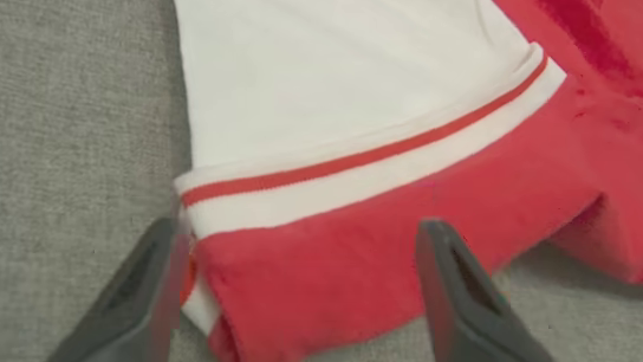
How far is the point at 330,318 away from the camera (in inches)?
5.29

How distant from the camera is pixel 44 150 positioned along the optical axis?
0.132 meters

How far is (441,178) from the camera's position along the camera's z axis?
0.551 feet

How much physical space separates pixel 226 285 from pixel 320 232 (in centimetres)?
3.0

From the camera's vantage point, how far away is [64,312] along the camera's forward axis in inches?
4.58

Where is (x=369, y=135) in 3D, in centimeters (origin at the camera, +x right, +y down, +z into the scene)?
(1.4, -1.3, 16.9)

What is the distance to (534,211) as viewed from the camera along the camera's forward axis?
0.555ft

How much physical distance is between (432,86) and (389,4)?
0.040 m

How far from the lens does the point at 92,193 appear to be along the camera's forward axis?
132 millimetres

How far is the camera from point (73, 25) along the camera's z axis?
0.155 metres

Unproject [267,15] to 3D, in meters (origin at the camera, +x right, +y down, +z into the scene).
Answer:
(-0.017, -0.052, 0.182)

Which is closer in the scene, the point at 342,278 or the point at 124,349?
the point at 124,349

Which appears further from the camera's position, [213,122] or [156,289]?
[213,122]

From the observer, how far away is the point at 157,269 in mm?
90

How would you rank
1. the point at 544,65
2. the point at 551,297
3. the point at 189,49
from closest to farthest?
1. the point at 189,49
2. the point at 551,297
3. the point at 544,65

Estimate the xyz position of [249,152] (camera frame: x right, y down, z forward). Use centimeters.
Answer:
(-1.9, -0.8, 15.2)

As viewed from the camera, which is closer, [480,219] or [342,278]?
[342,278]

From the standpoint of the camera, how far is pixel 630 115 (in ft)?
0.821

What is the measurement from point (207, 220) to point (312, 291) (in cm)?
3.0

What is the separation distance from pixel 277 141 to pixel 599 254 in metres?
0.111

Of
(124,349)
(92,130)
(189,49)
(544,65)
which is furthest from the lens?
(544,65)

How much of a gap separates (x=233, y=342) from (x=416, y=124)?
3.53 inches

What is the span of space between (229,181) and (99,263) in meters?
0.036
